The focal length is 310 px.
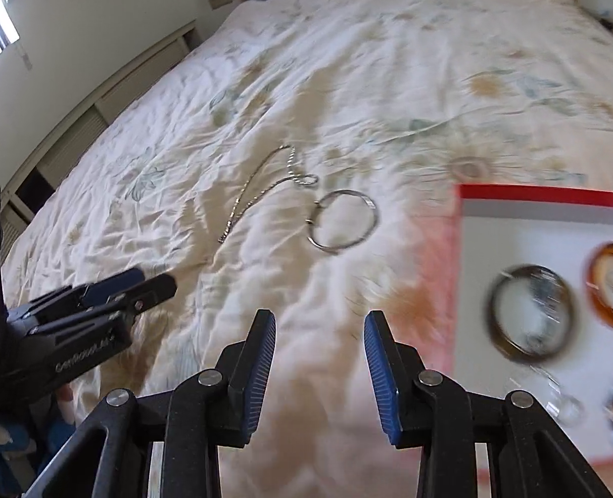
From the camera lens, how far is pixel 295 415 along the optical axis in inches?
7.78

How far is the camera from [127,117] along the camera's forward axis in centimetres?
81.6

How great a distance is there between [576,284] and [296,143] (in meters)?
0.339

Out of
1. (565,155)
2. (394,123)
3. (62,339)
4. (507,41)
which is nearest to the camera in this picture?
(62,339)

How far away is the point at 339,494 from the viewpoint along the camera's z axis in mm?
157

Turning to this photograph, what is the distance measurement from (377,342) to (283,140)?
1.064ft

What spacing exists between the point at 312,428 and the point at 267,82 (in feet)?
1.874

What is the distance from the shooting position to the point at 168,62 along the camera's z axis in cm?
156.0

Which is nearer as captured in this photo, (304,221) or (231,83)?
(304,221)

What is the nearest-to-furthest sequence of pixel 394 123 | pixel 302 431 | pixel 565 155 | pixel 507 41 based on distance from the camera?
pixel 302 431, pixel 565 155, pixel 394 123, pixel 507 41

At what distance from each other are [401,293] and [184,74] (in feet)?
3.378

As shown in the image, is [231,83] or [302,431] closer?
[302,431]

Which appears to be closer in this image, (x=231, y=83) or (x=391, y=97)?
(x=391, y=97)

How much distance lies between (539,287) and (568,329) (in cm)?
4.1

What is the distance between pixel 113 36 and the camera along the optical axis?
3.750 feet

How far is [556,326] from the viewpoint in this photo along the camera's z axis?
16.5cm

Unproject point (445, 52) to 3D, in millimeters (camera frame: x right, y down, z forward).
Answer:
(246, -351, 436)

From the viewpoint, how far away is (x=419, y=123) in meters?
0.334

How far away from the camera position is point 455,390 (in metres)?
0.075

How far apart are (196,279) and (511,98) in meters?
0.452

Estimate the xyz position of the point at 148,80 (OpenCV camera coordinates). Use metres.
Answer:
(-0.940, -0.976, 1.471)

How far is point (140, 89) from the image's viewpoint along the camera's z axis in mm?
1431

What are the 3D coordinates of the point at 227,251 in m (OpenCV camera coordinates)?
(-0.082, 0.003, 0.318)
